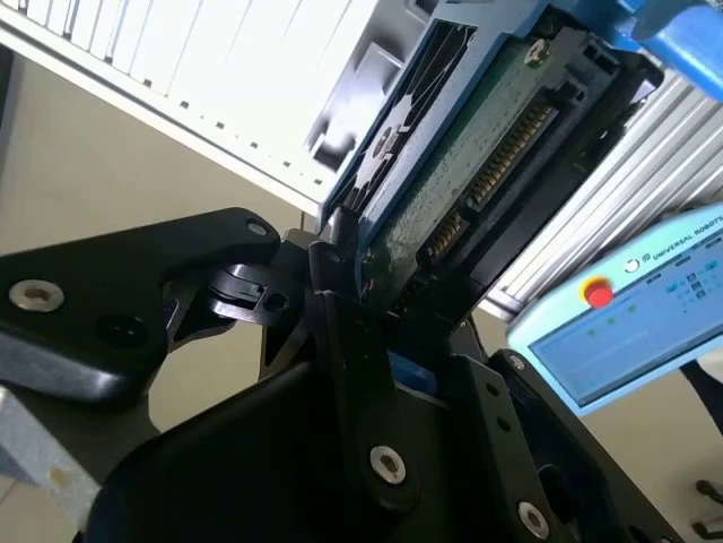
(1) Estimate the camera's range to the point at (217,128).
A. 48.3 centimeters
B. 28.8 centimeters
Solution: A.
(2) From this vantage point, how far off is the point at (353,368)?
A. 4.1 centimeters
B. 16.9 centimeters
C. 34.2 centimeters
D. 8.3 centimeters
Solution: D.
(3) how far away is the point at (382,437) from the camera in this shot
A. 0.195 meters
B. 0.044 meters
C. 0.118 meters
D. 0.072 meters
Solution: D.
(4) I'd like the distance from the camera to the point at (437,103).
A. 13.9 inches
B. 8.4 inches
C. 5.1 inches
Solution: C.
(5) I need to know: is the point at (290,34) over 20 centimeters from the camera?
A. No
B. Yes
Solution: B.
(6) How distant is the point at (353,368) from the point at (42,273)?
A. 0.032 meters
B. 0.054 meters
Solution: B.
